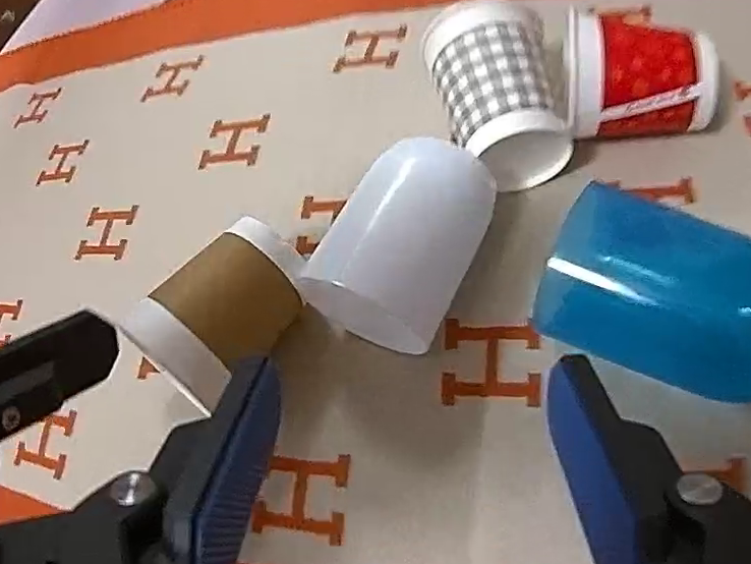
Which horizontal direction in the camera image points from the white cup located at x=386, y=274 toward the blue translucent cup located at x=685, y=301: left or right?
Right

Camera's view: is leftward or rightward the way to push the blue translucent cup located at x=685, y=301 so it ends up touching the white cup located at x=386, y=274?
Leftward

